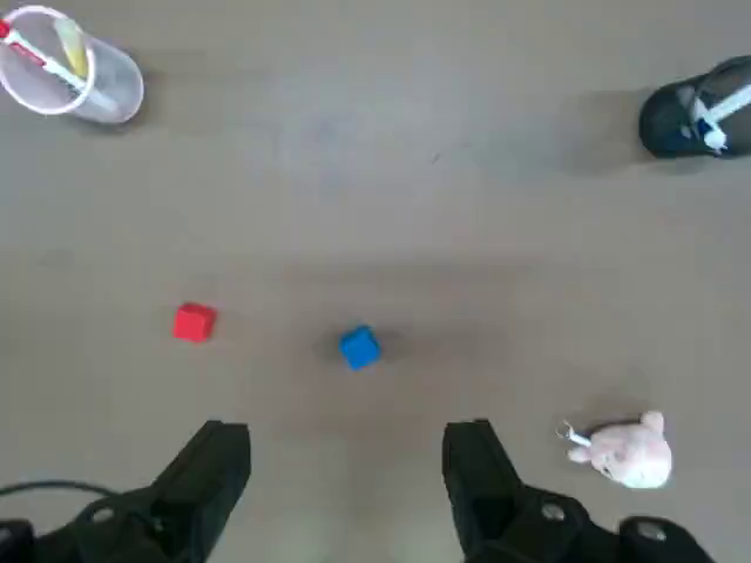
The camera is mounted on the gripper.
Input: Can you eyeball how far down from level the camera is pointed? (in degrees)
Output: 79°
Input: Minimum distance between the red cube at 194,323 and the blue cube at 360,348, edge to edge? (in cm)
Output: 15.2 centimeters
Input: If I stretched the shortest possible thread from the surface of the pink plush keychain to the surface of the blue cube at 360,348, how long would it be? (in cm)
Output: 26.5 centimeters
